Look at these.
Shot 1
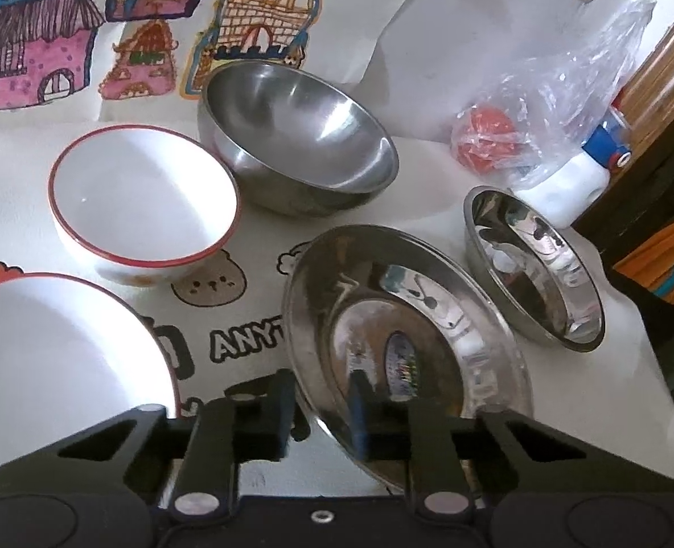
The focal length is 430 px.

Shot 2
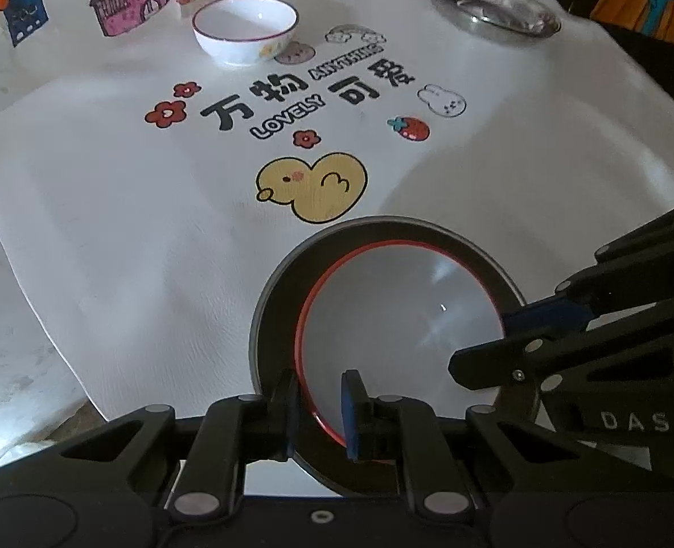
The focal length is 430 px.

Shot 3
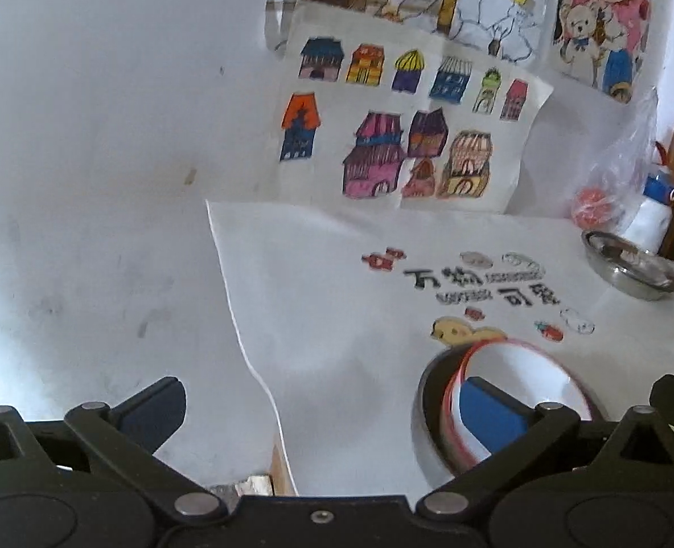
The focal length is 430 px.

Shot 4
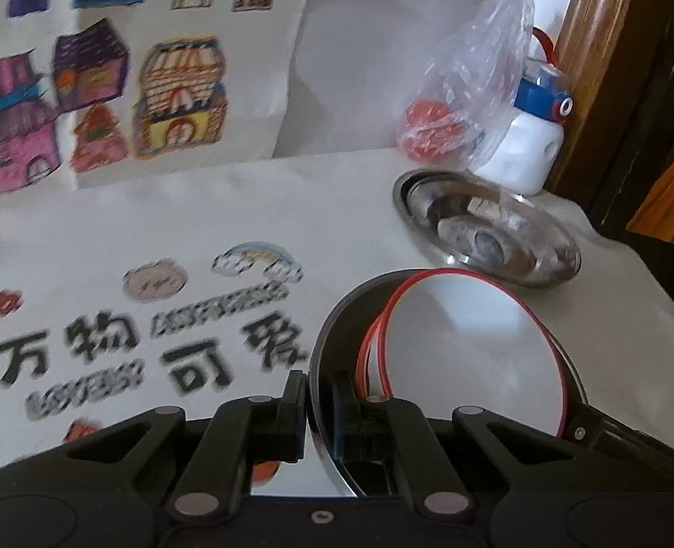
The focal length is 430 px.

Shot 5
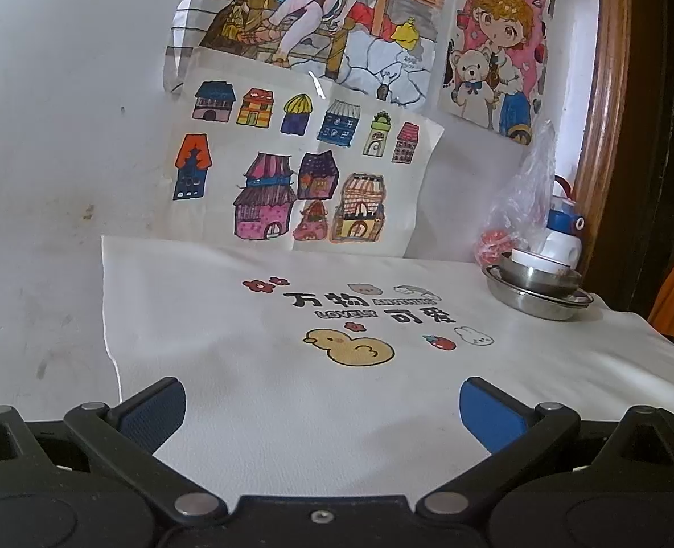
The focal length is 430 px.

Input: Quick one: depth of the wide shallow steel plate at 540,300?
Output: It's about 50.6 cm away.
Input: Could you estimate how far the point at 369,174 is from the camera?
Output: It's 60.0 cm away.
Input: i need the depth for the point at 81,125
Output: It's roughly 39.6 cm from the lens.
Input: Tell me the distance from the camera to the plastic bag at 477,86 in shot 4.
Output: 38.0 cm.
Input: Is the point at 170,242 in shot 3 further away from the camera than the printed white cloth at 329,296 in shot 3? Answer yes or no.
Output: yes
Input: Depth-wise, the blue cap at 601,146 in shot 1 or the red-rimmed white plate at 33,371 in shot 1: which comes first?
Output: The red-rimmed white plate.
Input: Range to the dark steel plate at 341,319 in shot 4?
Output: Close to 15.9 cm.
